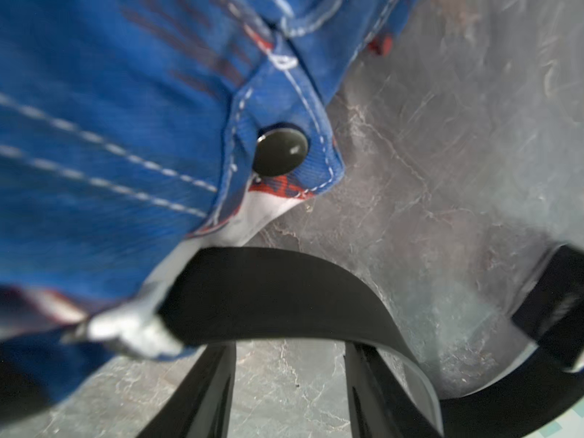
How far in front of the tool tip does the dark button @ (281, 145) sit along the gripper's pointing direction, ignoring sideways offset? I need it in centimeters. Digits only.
1.2

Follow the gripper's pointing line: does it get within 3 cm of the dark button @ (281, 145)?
no

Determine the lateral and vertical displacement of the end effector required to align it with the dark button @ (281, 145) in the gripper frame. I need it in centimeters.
left 0.2, up 7.3

